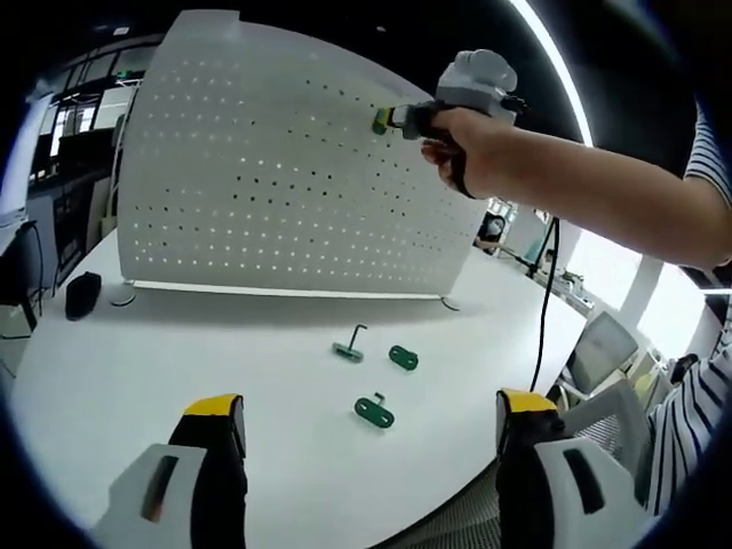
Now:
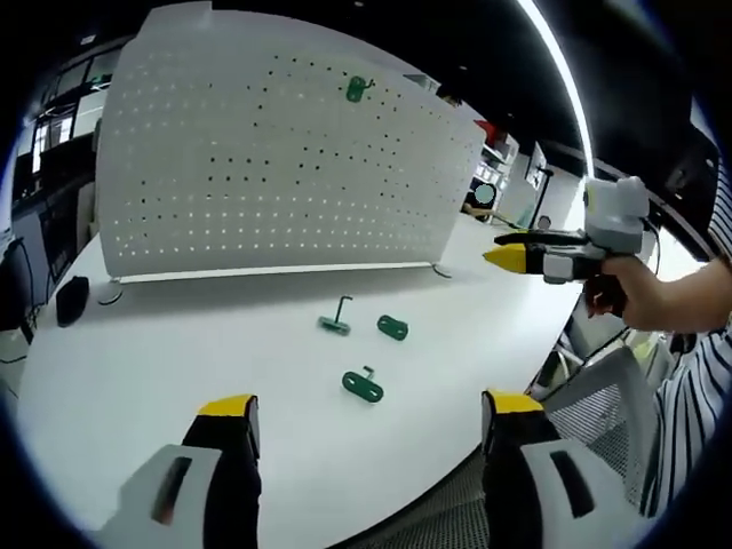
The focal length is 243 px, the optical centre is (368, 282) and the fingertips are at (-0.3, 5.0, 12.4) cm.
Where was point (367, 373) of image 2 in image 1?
[378, 400]
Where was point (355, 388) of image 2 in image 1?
[367, 414]
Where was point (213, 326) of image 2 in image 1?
[227, 343]
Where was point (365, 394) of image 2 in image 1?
[376, 420]
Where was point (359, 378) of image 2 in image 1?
[371, 404]
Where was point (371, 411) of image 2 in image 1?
[381, 436]
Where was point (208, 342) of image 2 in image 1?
[222, 358]
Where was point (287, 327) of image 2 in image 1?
[300, 351]
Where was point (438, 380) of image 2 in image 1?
[446, 409]
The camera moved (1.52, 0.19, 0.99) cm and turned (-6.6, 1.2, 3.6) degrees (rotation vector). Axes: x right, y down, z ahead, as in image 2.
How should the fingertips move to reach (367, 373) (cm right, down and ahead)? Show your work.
Same point in image 1: (378, 400)
Lens distortion: too large to triangulate
Estimated depth ≈ 26.3 cm
Right of the camera ≈ -0.1 cm
Down from the camera ≈ 10.5 cm
Offset = (right, down, depth) − fingertips = (-0.1, 10.5, 26.3) − (-0.3, 5.0, 12.4) = (0.2, 5.5, 13.9) cm
Between the fingers? no
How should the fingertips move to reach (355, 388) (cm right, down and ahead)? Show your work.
Same point in image 1: (367, 414)
Lens distortion: too large to triangulate
Estimated depth ≈ 23.1 cm
Right of the camera ≈ -1.4 cm
Down from the camera ≈ 10.8 cm
Offset = (right, down, depth) − fingertips = (-1.4, 10.8, 23.1) − (-0.3, 5.0, 12.4) = (-1.1, 5.8, 10.7) cm
Between the fingers? no
